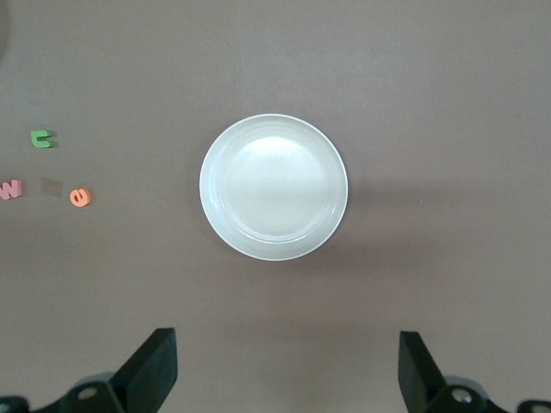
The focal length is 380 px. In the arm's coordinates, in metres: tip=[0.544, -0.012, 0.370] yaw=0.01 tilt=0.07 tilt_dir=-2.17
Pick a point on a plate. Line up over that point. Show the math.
Plate: pixel (273, 175)
Spot straight below the gripper: (315, 198)
Gap right in the picture ≈ -0.058 m
Gap up in the picture ≈ 0.034 m
Picture right, in the arm's axes = (cos(yaw), sin(yaw)) = (cos(0.01), sin(0.01)) = (1.000, 0.010)
Picture up, in the arm's axes = (-sin(yaw), cos(yaw)) = (-0.010, 1.000)
Move = gap right · picture right + gap up · picture up = -0.058 · (1.000, 0.010) + 0.034 · (-0.010, 1.000) = (-0.058, 0.033) m
New position = tip + move = (0.544, -0.012) + (-0.058, 0.033) = (0.486, 0.021) m
Distance to move = √((-0.058)² + 0.033²) = 0.067 m
Lined up already (within 0.02 m)? 0.067 ≥ 0.02, so no
